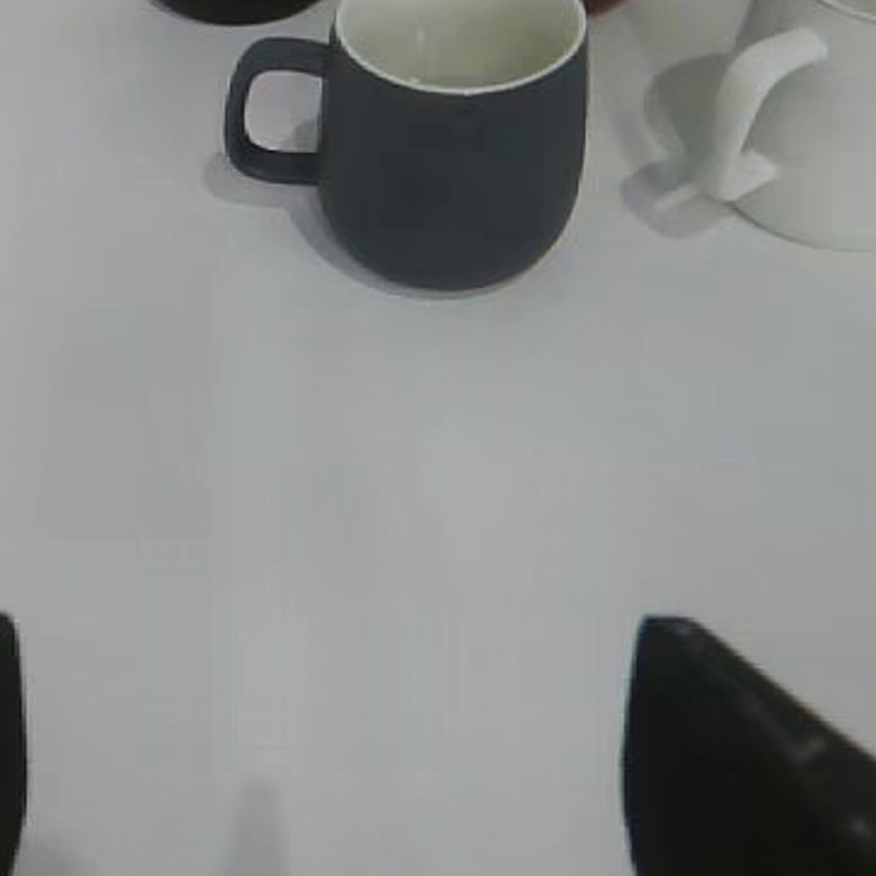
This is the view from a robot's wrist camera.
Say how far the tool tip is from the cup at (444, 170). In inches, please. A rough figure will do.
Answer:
10
